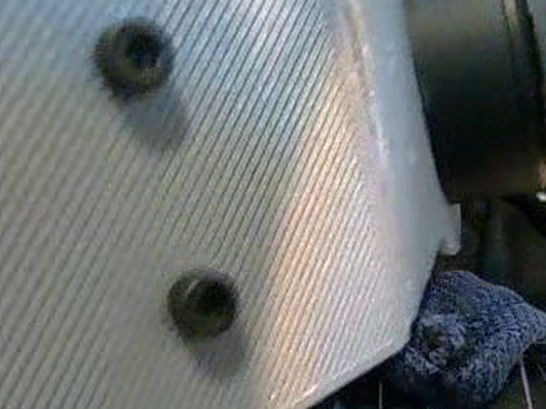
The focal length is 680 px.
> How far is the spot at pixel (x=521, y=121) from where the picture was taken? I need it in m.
0.09 metres
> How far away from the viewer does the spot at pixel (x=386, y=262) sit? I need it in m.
0.07 metres
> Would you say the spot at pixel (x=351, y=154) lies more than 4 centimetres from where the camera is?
Yes
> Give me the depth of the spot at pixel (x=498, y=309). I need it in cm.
8 centimetres
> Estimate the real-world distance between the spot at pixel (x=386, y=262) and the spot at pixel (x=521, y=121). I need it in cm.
4 centimetres
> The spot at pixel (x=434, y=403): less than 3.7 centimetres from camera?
No
